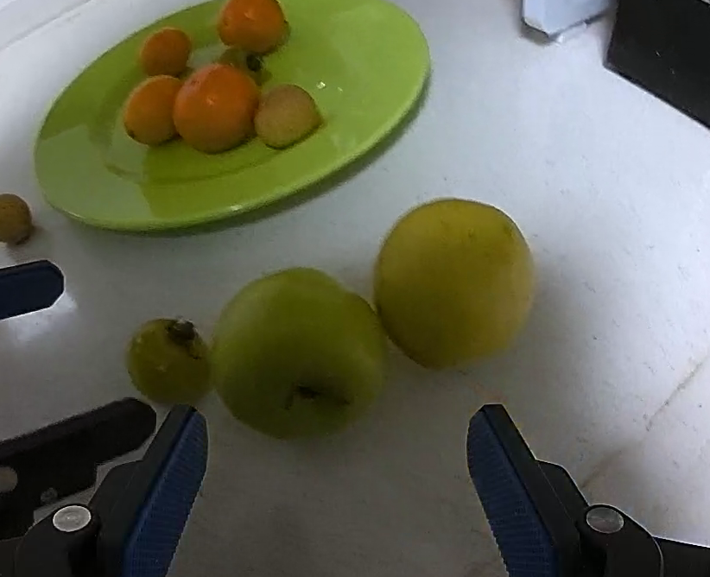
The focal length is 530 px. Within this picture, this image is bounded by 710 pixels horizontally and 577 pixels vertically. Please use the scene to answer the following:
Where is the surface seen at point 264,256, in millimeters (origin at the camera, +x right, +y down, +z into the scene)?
(-36, -13, 208)

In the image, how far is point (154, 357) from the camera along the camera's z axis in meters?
0.159

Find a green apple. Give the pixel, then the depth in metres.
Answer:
(300, 349), 0.132 metres

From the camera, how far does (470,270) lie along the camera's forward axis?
140mm

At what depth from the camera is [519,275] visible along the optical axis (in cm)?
14.3

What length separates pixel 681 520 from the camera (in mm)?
128

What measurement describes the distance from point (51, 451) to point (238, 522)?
6.2 cm

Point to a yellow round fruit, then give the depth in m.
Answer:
(455, 280), 0.140 m

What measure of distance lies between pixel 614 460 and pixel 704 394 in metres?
0.042

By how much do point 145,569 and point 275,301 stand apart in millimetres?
78

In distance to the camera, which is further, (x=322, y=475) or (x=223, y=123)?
(x=223, y=123)

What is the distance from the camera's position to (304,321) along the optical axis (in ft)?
0.439

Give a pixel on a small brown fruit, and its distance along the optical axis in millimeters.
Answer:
(7, 217), 222 millimeters

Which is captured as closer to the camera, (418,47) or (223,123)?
(223,123)

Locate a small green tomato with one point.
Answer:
(171,358)

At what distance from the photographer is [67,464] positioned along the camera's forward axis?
0.113 m

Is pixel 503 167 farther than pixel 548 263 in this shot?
Yes

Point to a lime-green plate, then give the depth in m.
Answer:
(371,65), 0.257 m

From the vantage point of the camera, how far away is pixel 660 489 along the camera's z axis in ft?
0.445

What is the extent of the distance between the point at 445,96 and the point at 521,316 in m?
0.151

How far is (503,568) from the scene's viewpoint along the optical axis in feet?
0.431

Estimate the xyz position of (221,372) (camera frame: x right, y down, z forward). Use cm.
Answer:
(-3.6, 2.3, 14.0)
